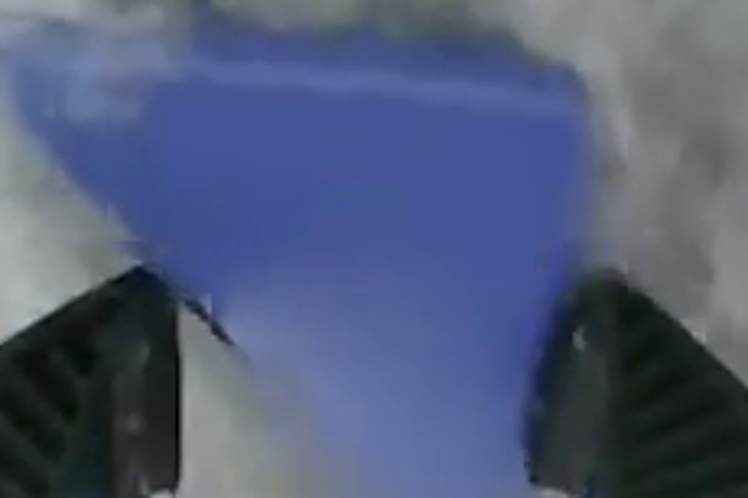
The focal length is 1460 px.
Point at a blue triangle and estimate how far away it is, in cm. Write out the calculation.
Position in the image: (349, 183)
Opposite edges: (214, 328), (527, 54)
Size in the image = √((527 - 214)² + (328 - 54)²) = 416 px
Physical size ≈ 3.5 cm
Distance from the camera = focal length × physical size / size in the image = 1460 × 3.5 / 416 = 12.3 cm
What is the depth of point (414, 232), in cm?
11.8
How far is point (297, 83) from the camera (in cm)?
11.6
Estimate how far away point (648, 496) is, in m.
0.099
